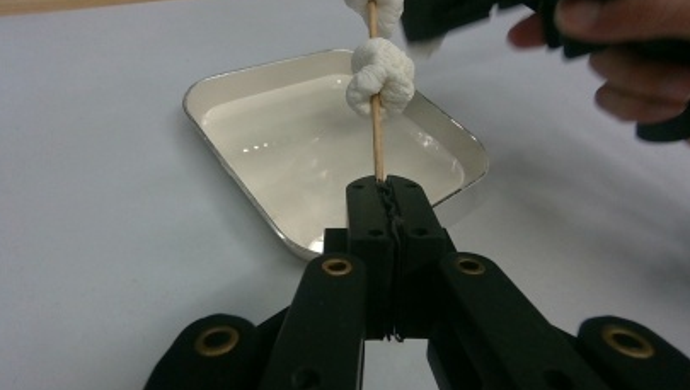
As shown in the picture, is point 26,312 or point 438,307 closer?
point 438,307

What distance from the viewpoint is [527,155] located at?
0.274 meters

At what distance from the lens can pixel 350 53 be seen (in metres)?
0.288

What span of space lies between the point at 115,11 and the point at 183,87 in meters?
0.117

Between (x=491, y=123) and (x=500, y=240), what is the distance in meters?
0.117

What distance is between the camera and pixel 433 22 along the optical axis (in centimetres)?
17.5

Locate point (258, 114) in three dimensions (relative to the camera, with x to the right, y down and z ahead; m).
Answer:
(-0.057, -0.053, 0.244)

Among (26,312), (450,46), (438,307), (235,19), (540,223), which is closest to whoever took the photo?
(438,307)

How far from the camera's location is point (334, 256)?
7.4 cm

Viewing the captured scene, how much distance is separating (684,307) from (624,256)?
38 millimetres

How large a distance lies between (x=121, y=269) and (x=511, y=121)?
0.287m

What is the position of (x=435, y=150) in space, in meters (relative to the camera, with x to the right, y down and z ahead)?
(0.062, -0.030, 0.254)

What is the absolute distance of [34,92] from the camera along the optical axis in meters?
0.222

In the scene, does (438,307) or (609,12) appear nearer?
(438,307)

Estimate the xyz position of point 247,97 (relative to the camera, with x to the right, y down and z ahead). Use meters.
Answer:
(-0.066, -0.066, 0.253)

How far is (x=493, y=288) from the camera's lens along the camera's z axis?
6.5cm

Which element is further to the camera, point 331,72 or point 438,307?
point 331,72

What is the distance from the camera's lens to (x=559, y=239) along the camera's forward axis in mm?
225

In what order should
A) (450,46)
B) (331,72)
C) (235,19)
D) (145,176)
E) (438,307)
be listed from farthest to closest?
(450,46) > (235,19) > (331,72) > (145,176) > (438,307)

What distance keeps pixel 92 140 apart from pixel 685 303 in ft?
1.151

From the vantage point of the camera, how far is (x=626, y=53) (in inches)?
6.72

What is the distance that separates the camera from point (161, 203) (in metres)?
0.188

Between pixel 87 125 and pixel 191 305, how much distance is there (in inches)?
5.25
